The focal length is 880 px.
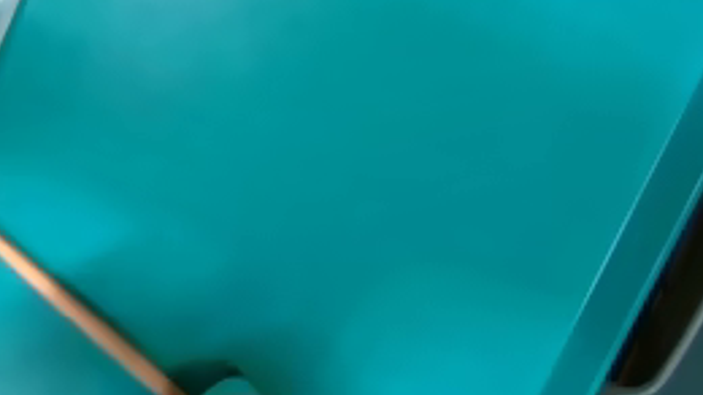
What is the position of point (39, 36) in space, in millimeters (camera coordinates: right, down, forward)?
(-99, -51, 266)

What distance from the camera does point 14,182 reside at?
27.7 cm

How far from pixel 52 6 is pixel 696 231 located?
0.931 ft

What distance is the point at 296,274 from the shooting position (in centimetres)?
33.7

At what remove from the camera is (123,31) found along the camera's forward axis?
27.8 cm

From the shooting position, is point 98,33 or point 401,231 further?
point 401,231

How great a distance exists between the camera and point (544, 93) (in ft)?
1.191

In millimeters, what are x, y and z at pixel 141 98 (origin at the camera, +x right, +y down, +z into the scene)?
(-71, -33, 288)

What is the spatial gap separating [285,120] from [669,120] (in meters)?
0.176

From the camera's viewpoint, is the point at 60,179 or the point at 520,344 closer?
the point at 60,179

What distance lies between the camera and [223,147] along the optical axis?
307 millimetres

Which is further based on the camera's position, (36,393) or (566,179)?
(566,179)

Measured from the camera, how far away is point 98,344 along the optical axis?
30.6cm

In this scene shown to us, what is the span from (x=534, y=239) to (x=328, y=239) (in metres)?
0.096

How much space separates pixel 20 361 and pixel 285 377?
10.6 centimetres

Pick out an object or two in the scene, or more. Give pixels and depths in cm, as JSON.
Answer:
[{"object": "thin wooden chopstick", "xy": [63, 298], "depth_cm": 29.4}]

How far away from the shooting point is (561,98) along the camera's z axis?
36.7 cm

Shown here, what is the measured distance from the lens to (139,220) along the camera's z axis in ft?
0.988
